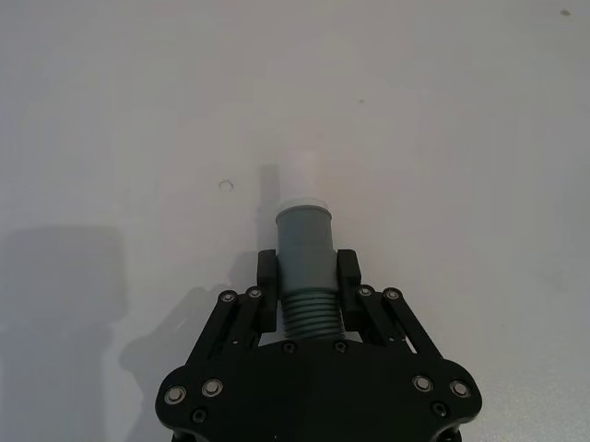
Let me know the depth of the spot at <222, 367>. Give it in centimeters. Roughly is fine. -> roughly 11cm
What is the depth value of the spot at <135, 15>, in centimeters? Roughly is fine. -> roughly 24cm
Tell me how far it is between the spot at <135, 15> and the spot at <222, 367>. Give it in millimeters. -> roughly 241mm
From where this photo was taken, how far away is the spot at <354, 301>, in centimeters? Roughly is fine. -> roughly 15cm
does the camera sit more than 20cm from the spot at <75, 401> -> no
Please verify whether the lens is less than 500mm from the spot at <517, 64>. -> yes
